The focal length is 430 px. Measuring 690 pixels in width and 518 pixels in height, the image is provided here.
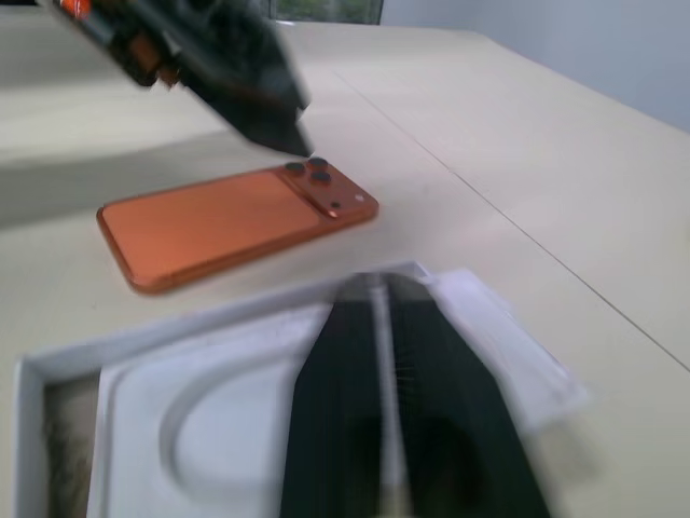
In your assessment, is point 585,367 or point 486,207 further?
point 486,207

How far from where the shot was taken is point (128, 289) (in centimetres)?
20.7

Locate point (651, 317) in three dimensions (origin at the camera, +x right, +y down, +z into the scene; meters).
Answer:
(0.177, 0.034, 0.239)

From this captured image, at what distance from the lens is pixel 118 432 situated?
13.7 centimetres

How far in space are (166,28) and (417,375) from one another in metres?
0.143

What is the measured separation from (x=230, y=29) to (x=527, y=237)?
22.5cm

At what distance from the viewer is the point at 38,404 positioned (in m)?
0.148

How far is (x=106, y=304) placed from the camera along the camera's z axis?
19.7 centimetres

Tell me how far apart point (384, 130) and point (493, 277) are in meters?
0.195

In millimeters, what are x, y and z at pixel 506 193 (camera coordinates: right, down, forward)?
(128, -50, 328)

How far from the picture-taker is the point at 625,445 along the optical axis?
174mm

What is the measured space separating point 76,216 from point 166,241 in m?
0.066

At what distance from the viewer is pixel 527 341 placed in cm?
18.1

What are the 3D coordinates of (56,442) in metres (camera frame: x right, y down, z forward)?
(-0.097, 0.063, 0.143)

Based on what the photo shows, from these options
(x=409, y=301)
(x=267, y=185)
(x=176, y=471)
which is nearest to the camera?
(x=409, y=301)

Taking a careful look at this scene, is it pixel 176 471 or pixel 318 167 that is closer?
pixel 176 471

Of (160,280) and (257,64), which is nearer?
(257,64)

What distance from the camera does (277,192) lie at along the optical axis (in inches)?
10.79

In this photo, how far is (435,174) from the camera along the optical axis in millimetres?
338

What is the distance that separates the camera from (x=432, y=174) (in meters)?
0.337

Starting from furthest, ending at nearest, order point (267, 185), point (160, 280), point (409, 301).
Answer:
point (267, 185) → point (160, 280) → point (409, 301)

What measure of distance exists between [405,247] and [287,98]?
13.4 centimetres

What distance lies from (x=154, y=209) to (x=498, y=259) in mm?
207
